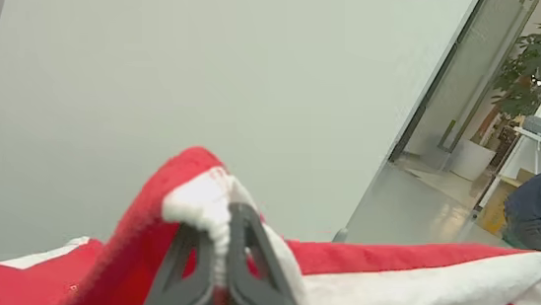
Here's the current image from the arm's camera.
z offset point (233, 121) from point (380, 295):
62.3 cm
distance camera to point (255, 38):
78.7 cm
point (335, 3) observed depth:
87.4 cm
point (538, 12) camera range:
420.9 cm
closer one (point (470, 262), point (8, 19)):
point (470, 262)
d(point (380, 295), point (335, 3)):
73.8 cm
